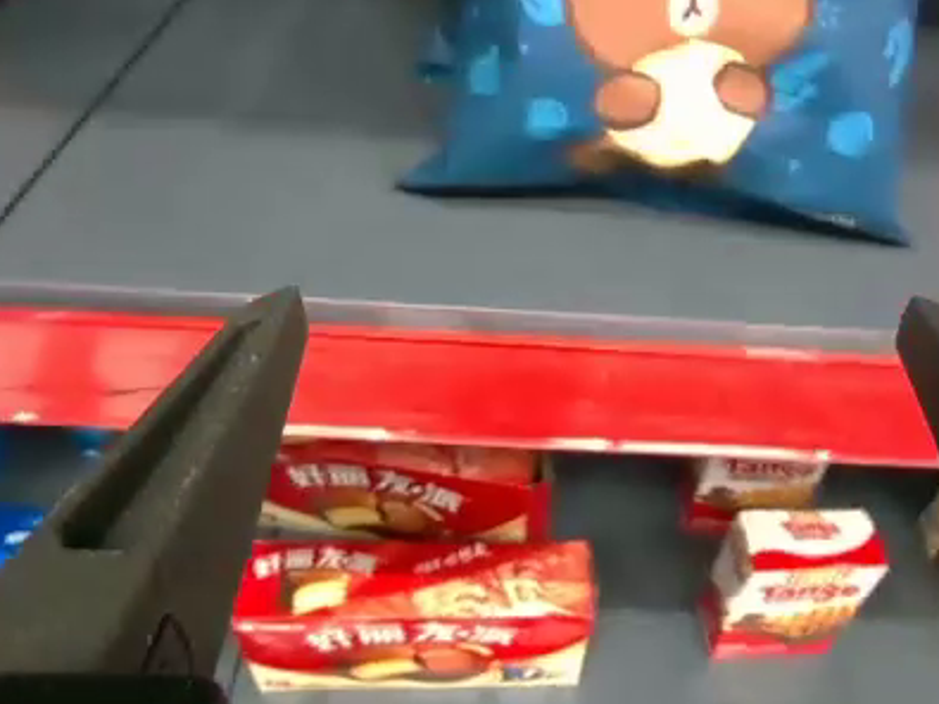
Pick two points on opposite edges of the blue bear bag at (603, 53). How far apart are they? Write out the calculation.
Actual size: about 21.7 cm
Endpoints: (435, 40), (907, 77)
Size in the image = sqrt((907 - 435)^2 + (77 - 40)^2) = 473 px
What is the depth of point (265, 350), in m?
0.108
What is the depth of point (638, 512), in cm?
69.1
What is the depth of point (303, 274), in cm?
27.5
